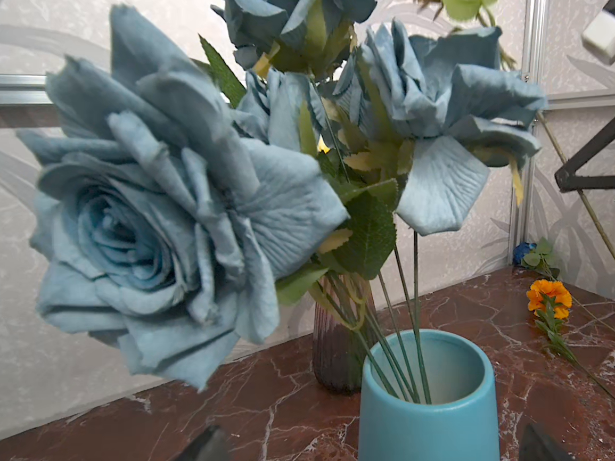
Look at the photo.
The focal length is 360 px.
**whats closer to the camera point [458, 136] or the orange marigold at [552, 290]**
point [458, 136]

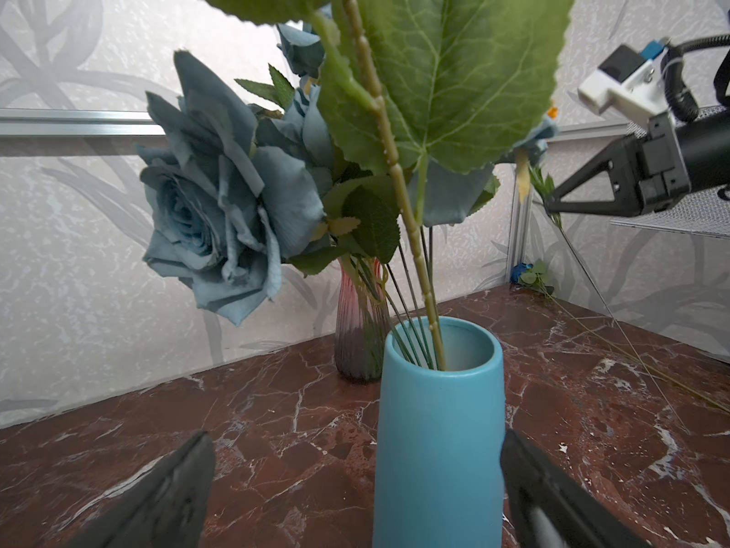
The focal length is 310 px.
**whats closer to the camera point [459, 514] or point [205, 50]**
point [459, 514]

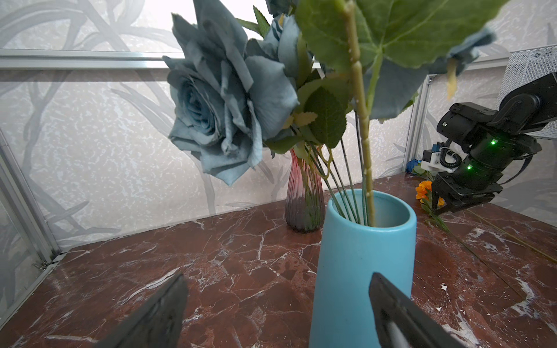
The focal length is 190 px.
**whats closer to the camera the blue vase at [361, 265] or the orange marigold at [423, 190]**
blue vase

